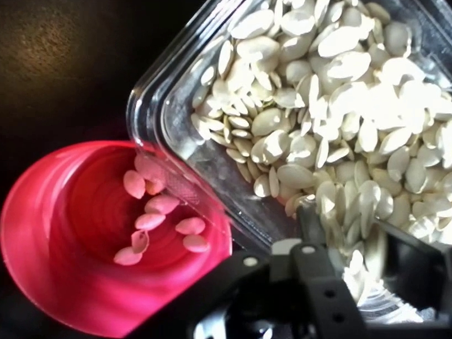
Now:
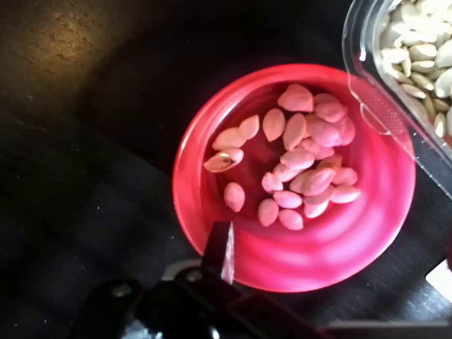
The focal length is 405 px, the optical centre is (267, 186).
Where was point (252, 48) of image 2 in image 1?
[94, 112]
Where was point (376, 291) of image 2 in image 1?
hidden
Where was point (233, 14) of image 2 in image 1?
[72, 81]
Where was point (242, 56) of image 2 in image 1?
[85, 119]
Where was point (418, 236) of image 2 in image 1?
hidden
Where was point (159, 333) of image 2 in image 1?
on the gripper
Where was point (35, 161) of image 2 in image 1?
out of view
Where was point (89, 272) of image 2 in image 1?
out of view
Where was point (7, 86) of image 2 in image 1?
out of view
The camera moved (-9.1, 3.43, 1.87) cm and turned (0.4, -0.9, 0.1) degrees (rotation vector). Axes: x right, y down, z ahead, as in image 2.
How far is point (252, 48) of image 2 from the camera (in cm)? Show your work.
Same point in image 1: (94, 112)
Lens distortion: small
Corrected for the turn = (94, 112) rotated by (-0.4, 0.9, -0.1) degrees = (102, 116)
Disparity in x = 102 − 252 = -150 px
Pixels from centre = 102 − 267 = -165 px
Depth = (focal length × move right − pixels from centre × move ahead) / disparity = (405 × (-9.1) − (-165) × 1.87) / (-150) = (-3685.5 − (-308.55)) / (-150) = -3376.95 / (-150) = 22.5 cm
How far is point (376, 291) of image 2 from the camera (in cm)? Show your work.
Same point in image 1: hidden, so can't triangulate
Depth by eye ≈ 28.6 cm
